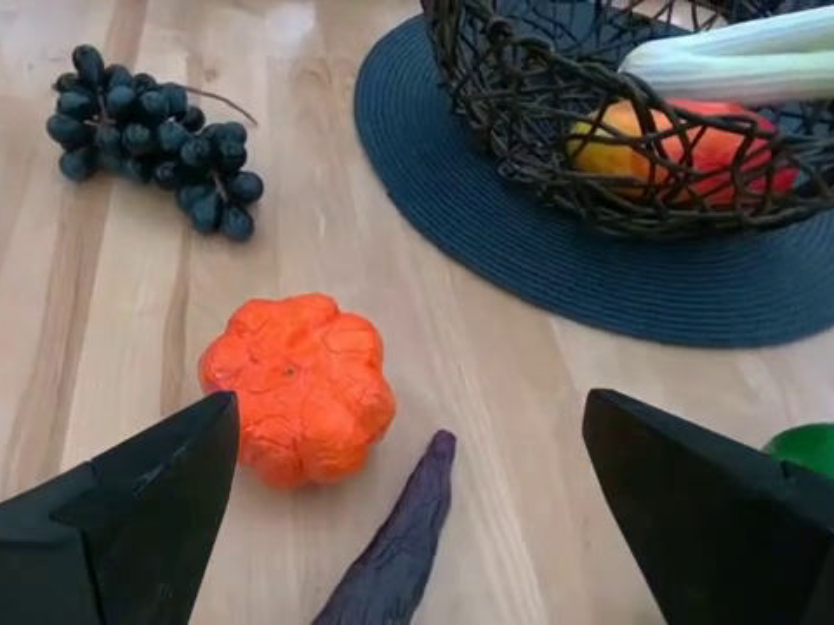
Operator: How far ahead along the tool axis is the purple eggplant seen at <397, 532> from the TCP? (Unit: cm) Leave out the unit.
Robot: 6.9
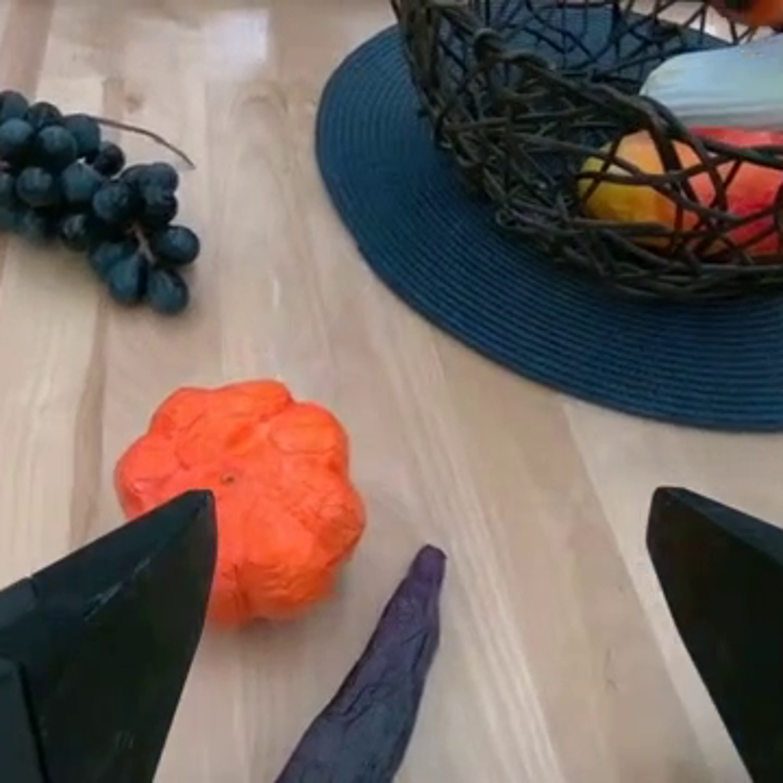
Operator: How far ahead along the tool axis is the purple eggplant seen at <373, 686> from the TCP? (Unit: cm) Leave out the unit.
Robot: 6.5
